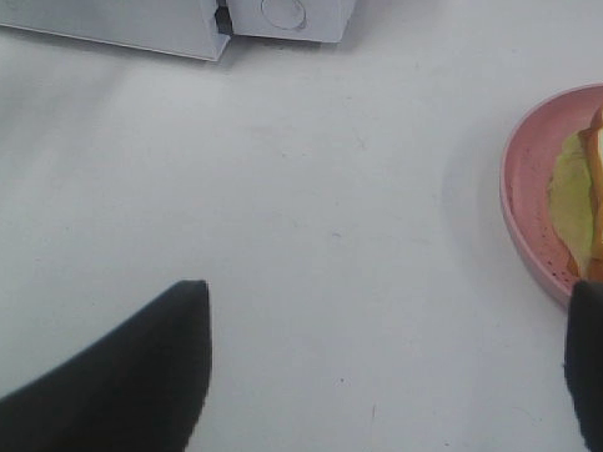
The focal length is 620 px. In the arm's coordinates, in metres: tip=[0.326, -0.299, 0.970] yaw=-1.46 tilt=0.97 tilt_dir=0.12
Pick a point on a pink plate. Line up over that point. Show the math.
Pink plate: at (562, 115)
Going straight down, the gripper lands: below the image
Gap right in the image: about 0.132 m
Gap up in the image: about 0.252 m
Image right, in the arm's axes = (cos(yaw), sin(yaw)) = (cos(-1.46), sin(-1.46)) = (0.111, -0.994)
Image up, in the arm's axes = (-sin(yaw), cos(yaw)) = (0.994, 0.111)
Move = gap right * image right + gap up * image up = 0.132 * (0.111, -0.994) + 0.252 * (0.994, 0.111) = (0.265, -0.103) m
Target = tip + move = (0.326, -0.299) + (0.265, -0.103) = (0.591, -0.402) m
Distance to move = sqrt(0.265^2 + (-0.103)^2) = 0.284 m
Lined up already (within 0.02 m)? 0.284 >= 0.02, so no
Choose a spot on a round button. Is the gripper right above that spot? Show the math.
Round button: at (282, 9)
Going straight down, the gripper lands: below the image
Gap right in the image: about -0.083 m
Gap up in the image: about 0.345 m
Image right, in the arm's axes = (cos(yaw), sin(yaw)) = (cos(-1.46), sin(-1.46)) = (0.111, -0.994)
Image up, in the arm's axes = (-sin(yaw), cos(yaw)) = (0.994, 0.111)
Move = gap right * image right + gap up * image up = -0.083 * (0.111, -0.994) + 0.345 * (0.994, 0.111) = (0.334, 0.121) m
Target = tip + move = (0.326, -0.299) + (0.334, 0.121) = (0.660, -0.178) m
Distance to move = sqrt(0.334^2 + 0.121^2) = 0.355 m
Lined up (within 0.02 m)? 0.355 >= 0.02, so no
